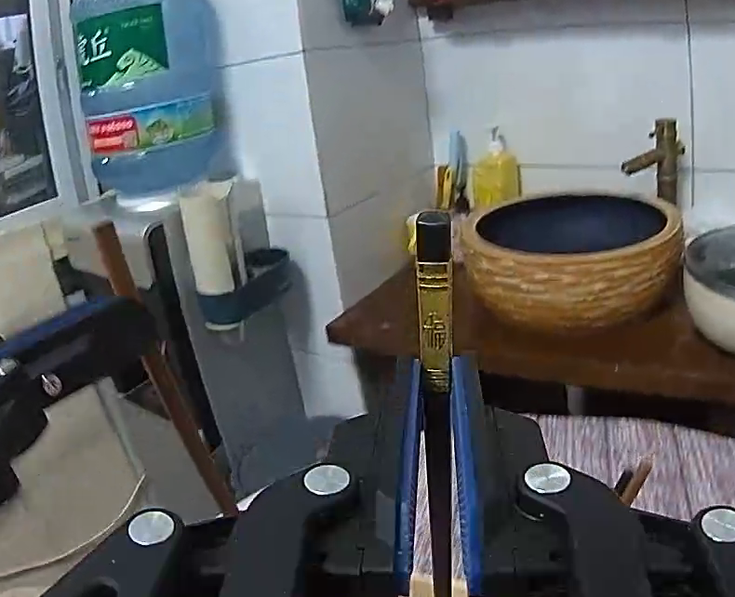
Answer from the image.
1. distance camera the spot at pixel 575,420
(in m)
It's about 0.666 meters away.
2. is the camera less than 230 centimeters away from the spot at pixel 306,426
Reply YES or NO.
YES
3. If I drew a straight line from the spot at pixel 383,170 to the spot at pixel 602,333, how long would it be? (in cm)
roughly 55.3 centimeters
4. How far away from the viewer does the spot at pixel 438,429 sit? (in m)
Approximately 0.123 meters.
